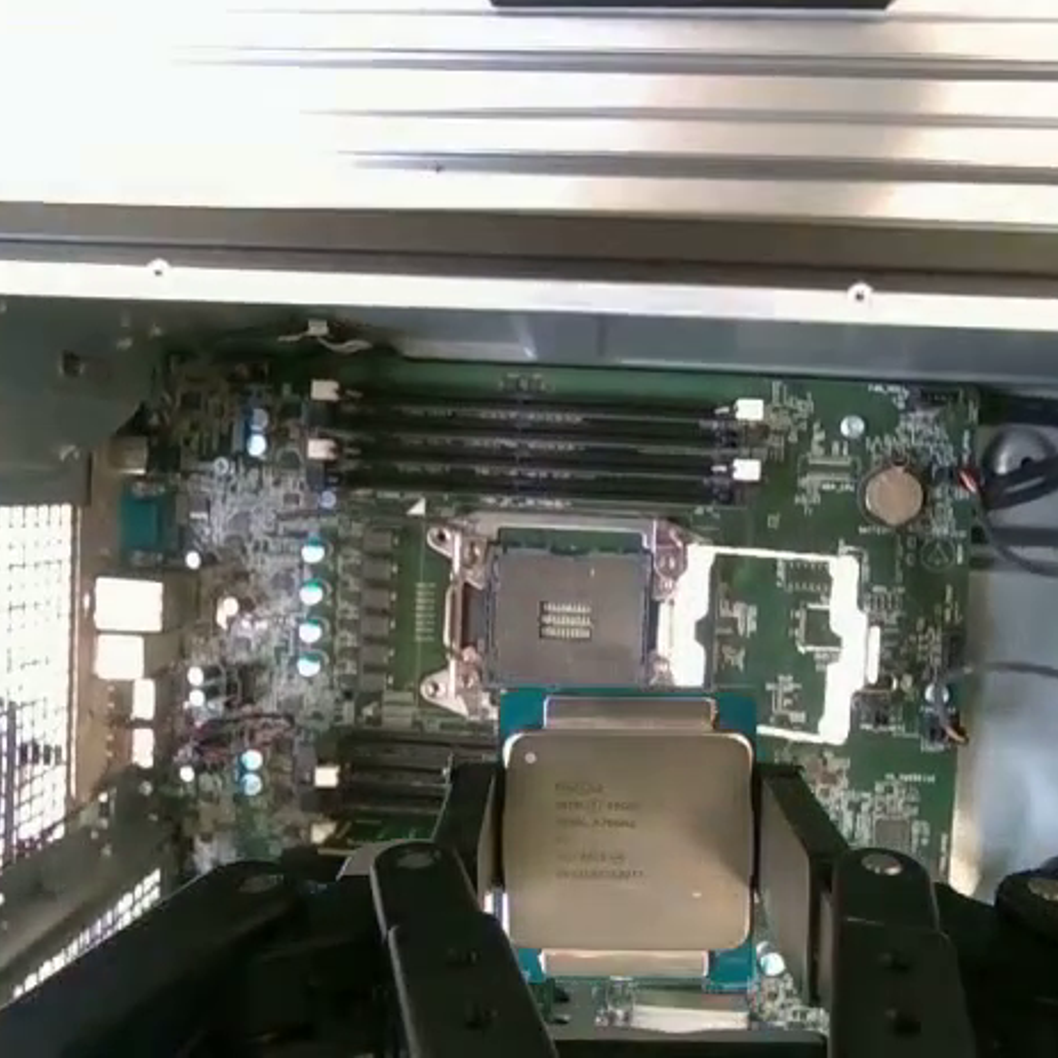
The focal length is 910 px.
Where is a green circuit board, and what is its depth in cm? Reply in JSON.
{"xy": [517, 526], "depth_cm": 32.8}
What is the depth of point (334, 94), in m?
0.18
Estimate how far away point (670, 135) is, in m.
0.18
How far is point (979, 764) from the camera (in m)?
0.34
